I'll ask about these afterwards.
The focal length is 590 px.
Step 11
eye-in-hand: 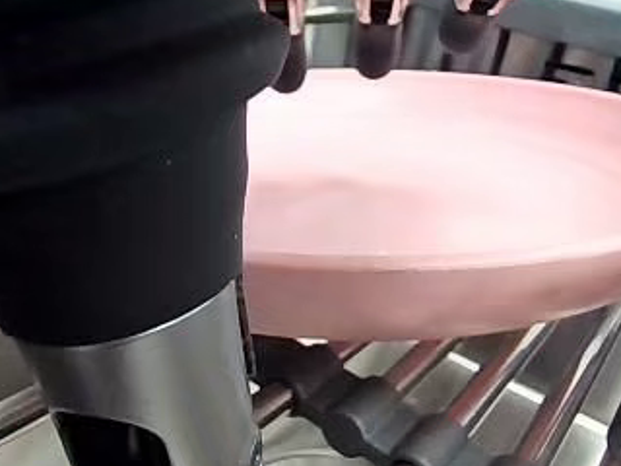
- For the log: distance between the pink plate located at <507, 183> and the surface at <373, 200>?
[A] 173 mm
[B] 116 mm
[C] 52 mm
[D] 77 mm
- [C] 52 mm
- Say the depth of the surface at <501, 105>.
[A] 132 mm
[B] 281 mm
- [B] 281 mm
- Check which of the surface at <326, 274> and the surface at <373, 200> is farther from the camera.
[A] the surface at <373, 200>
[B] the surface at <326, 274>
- [A] the surface at <373, 200>
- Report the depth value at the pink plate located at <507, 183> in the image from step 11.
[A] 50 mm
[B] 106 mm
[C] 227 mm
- [C] 227 mm
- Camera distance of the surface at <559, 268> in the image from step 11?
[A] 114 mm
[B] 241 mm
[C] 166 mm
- [A] 114 mm
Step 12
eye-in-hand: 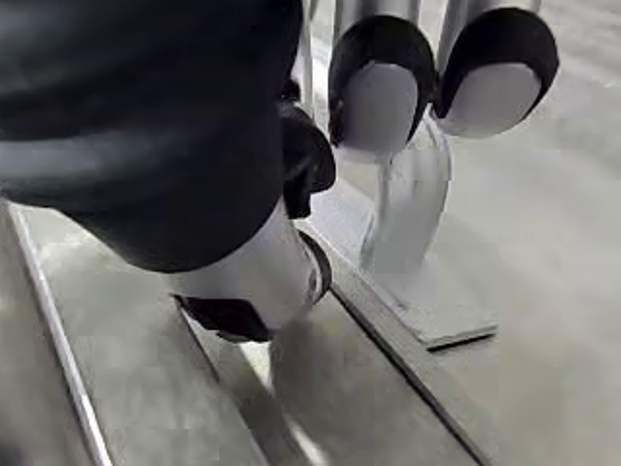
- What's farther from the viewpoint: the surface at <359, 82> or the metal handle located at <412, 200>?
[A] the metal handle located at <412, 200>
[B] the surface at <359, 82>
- [A] the metal handle located at <412, 200>
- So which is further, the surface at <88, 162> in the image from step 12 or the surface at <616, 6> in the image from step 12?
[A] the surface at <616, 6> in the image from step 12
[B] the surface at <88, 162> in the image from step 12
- [A] the surface at <616, 6> in the image from step 12
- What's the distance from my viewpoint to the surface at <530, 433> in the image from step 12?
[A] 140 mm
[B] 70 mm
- [A] 140 mm
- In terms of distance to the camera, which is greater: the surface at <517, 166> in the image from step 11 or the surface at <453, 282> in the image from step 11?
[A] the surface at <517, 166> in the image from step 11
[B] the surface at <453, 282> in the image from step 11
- [A] the surface at <517, 166> in the image from step 11
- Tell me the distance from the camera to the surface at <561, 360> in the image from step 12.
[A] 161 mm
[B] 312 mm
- [A] 161 mm
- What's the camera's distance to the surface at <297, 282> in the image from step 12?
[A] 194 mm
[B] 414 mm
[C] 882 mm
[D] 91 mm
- [D] 91 mm
